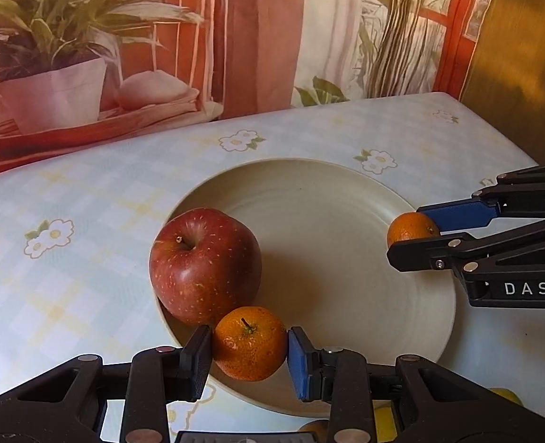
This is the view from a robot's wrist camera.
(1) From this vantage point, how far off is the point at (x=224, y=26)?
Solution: 0.386 metres.
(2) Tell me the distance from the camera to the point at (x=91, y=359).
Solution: 0.086 metres.
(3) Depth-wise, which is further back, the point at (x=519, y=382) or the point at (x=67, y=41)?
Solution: The point at (x=67, y=41).
